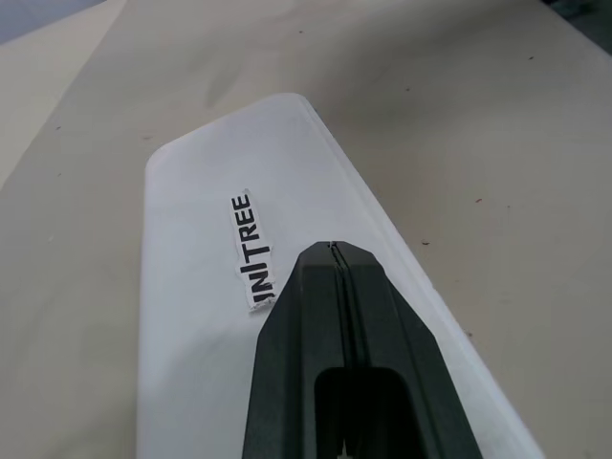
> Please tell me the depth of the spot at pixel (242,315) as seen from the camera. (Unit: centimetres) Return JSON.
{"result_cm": 10.4}
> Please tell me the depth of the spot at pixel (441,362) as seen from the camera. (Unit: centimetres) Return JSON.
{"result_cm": 6.1}
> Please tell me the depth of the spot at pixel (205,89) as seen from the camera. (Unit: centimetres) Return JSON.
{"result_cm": 29.2}
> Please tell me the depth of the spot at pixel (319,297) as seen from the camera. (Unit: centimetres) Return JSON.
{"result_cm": 6.7}
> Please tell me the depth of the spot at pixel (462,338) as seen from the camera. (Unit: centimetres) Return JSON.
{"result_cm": 9.2}
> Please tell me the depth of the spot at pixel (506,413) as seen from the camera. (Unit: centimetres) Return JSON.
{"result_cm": 7.7}
